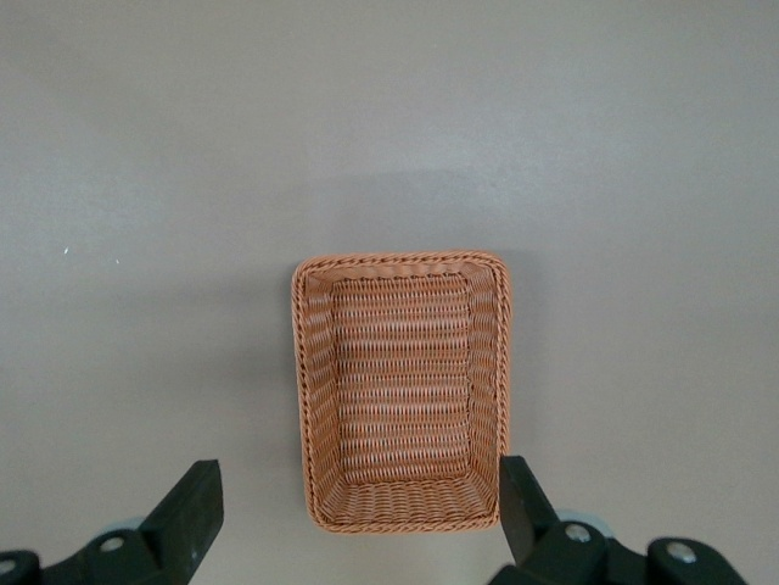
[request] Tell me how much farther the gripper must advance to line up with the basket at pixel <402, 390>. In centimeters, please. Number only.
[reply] 42.4
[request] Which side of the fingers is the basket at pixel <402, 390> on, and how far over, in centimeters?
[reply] right by 2.7
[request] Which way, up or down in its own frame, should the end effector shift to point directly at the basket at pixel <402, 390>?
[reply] down
